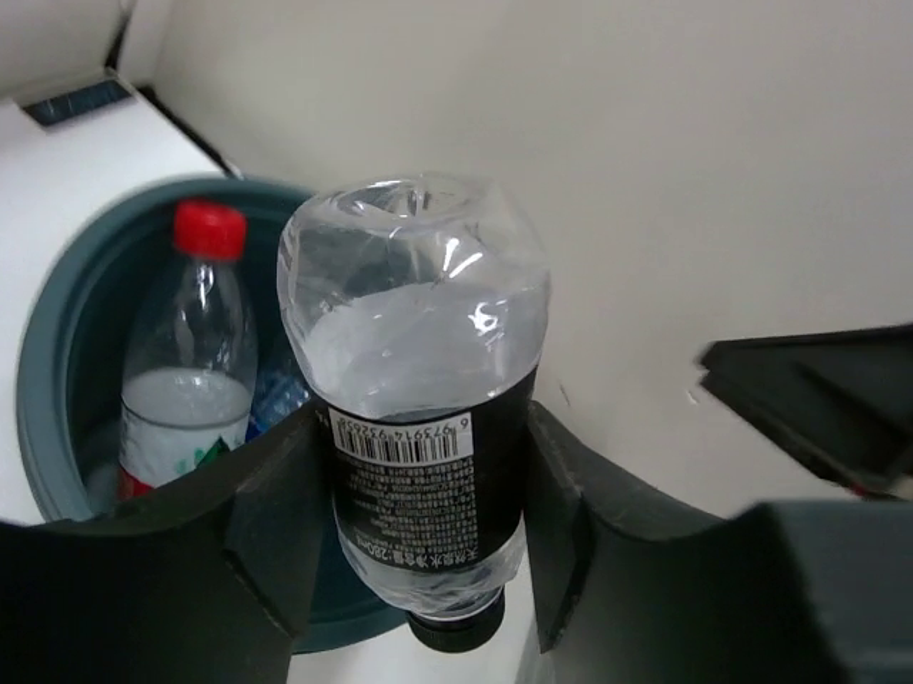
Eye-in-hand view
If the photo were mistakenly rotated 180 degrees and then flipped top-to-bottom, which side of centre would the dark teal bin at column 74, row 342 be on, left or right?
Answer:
right
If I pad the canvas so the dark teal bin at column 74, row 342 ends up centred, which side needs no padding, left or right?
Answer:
right
